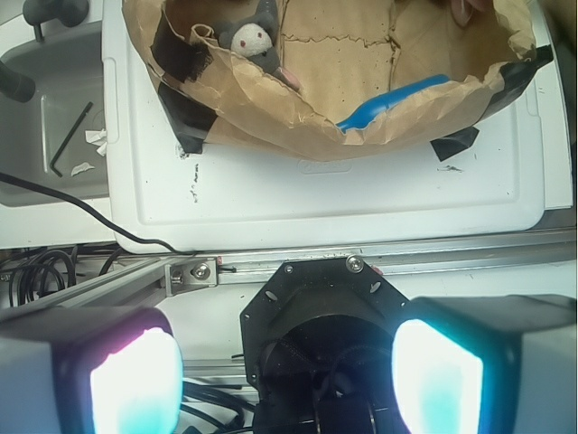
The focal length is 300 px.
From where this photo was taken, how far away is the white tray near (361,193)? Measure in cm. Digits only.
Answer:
29.6
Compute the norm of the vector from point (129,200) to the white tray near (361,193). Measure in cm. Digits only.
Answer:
23.9
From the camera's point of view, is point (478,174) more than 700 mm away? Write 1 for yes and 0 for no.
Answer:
0
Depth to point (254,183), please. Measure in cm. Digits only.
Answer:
30.2
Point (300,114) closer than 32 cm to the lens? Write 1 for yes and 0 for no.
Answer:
1
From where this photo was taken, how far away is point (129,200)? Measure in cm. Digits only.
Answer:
30.8
